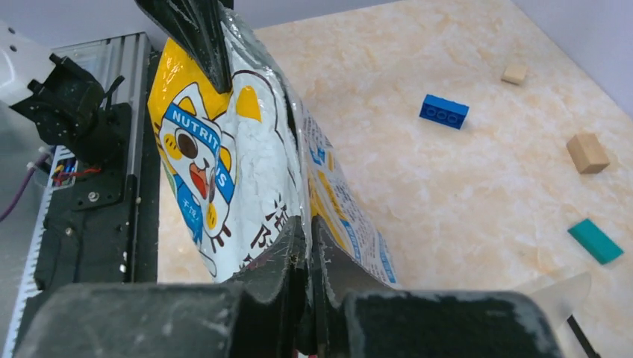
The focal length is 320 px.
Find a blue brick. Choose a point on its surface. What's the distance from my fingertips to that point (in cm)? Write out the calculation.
Where the fingertips would meet: at (308, 225), depth ≈ 14.9 cm
Blue brick: at (440, 111), depth ≈ 47.6 cm
Ahead = object depth − fingertip depth = 47.6 − 14.9 = 32.7 cm
Right of the fingertips ≈ 18.7 cm
Down from the fingertips ≈ -12.4 cm
Straight-line distance = √(ahead² + right² + down²) = √(32.7² + 18.7² + (-12.4)²) = 39.7 cm
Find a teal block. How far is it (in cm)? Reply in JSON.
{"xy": [587, 234], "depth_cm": 37.8}
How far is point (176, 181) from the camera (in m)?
0.285
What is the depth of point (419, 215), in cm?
41.8
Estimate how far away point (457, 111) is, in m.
0.463
